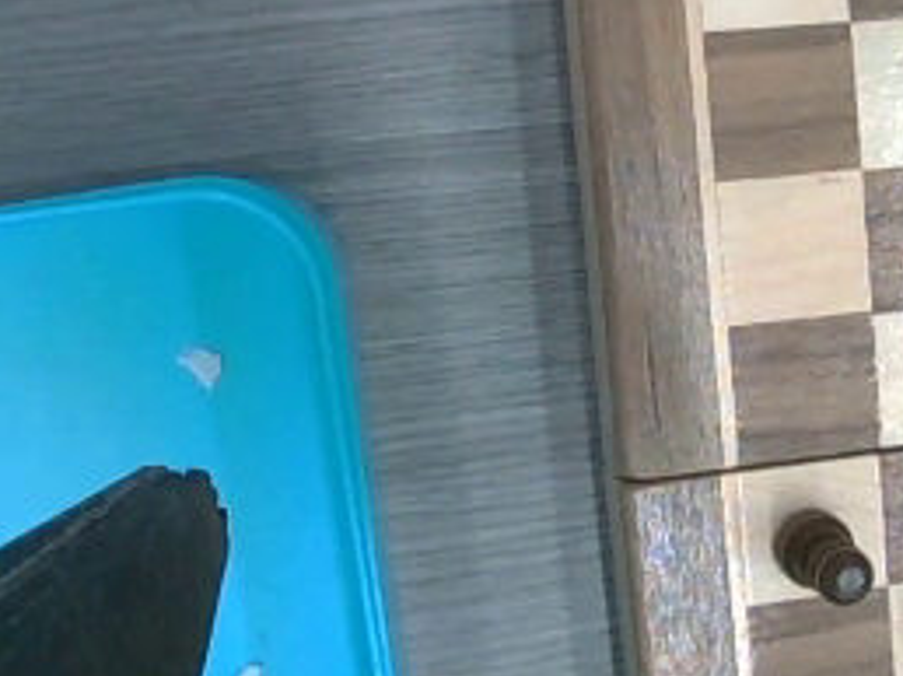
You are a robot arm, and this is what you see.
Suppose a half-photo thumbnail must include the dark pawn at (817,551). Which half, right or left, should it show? right
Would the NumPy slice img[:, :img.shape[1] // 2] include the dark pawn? no
